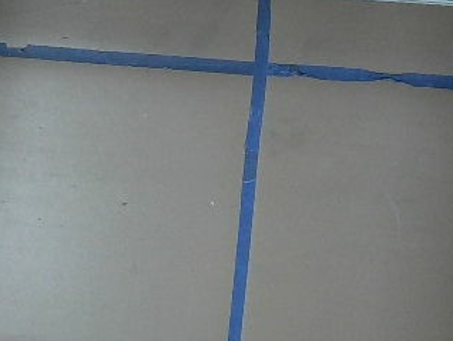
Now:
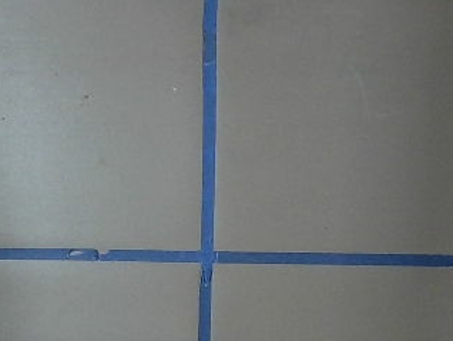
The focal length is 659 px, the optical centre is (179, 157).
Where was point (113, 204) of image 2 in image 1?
[140, 313]
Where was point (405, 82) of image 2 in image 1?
[439, 214]
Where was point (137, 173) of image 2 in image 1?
[167, 283]
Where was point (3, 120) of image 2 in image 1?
[39, 220]
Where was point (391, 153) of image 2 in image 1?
[422, 283]
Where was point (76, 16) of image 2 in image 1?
[122, 125]
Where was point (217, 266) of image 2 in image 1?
out of view
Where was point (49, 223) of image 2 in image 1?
[73, 327]
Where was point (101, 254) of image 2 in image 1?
out of view
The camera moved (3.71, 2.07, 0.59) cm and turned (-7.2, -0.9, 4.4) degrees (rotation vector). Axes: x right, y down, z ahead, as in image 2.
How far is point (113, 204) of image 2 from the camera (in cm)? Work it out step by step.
Match in image 1: (140, 313)
Lens distortion: small
With the camera's turn undone = (140, 313) rotated by (7.2, 0.9, -4.4) degrees = (160, 230)
Parallax in x = 160 - 113 = 47 px
Pixels from centre = 160 - 179 = -19 px
Depth = (focal length · move right - pixels from centre · move ahead) / parallax = (659 · 3.71 - (-19) · 0.59) / 47 = (2444.89 - (-11.21)) / 47 = 2456.1 / 47 = 52.3 cm
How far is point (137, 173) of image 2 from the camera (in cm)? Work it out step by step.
Match in image 1: (167, 283)
Lens distortion: small
With the camera's turn undone = (167, 283) rotated by (7.2, 0.9, -4.4) degrees = (184, 199)
Parallax in x = 184 - 137 = 47 px
Pixels from centre = 184 - 179 = 5 px
Depth = (focal length · move right - pixels from centre · move ahead) / parallax = (659 · 3.71 - 5 · 0.59) / 47 = (2444.89 - 2.95) / 47 = 2441.94 / 47 = 52.0 cm
